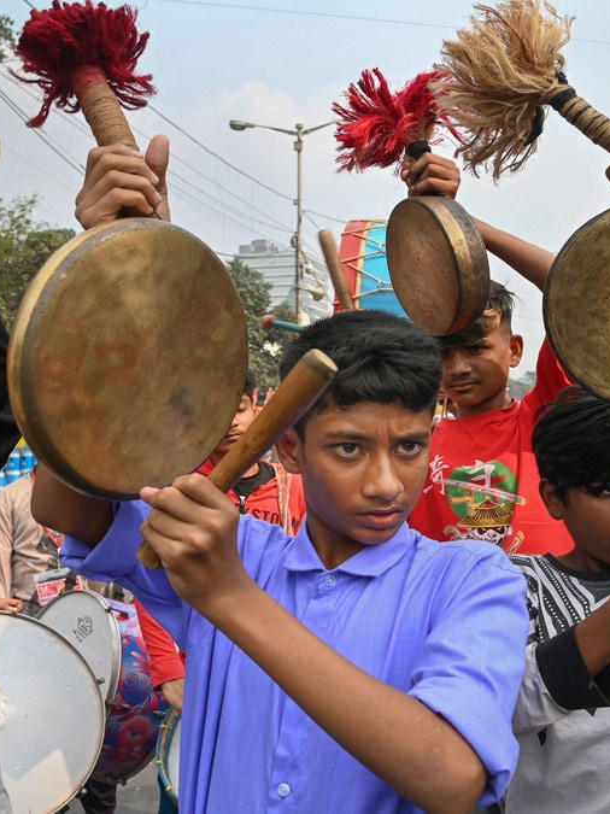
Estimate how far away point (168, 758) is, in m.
3.631
